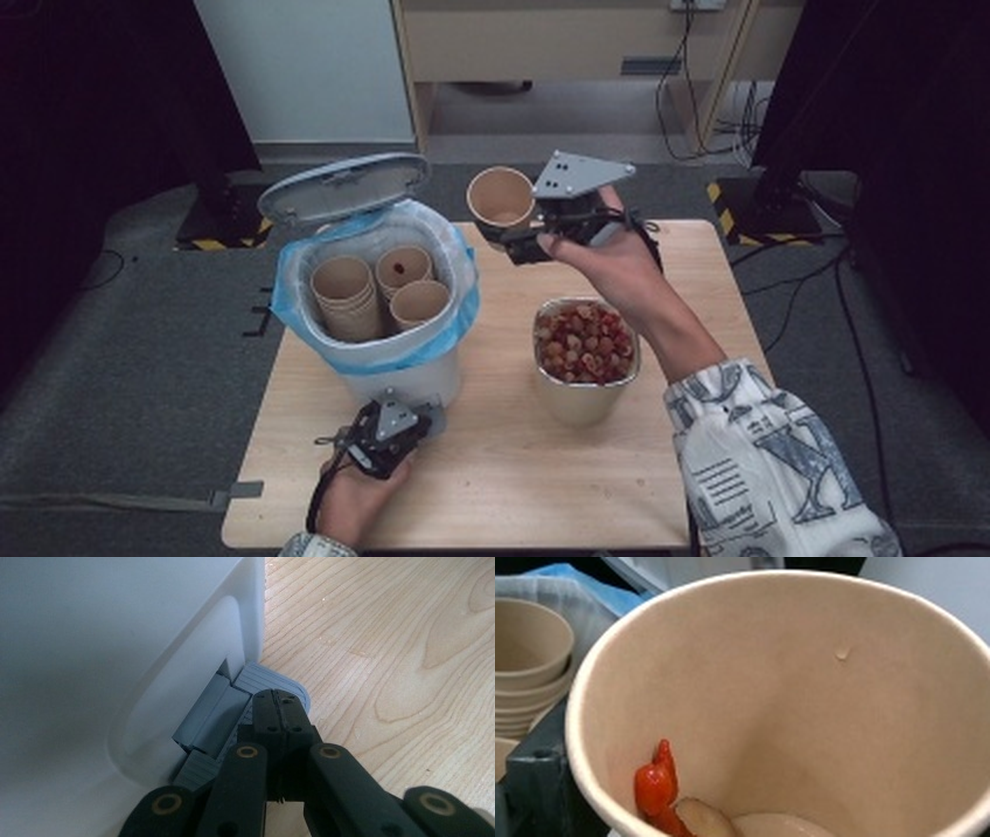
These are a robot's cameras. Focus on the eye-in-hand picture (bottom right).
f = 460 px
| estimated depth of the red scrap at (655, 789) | 9.6 cm |
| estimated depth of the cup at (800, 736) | 14.0 cm |
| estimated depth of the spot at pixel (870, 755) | 12.2 cm |
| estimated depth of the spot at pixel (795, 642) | 11.7 cm |
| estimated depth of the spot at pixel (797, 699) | 13.1 cm |
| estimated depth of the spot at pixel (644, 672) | 9.5 cm |
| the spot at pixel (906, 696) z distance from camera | 10.1 cm |
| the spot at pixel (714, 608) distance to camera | 10.4 cm |
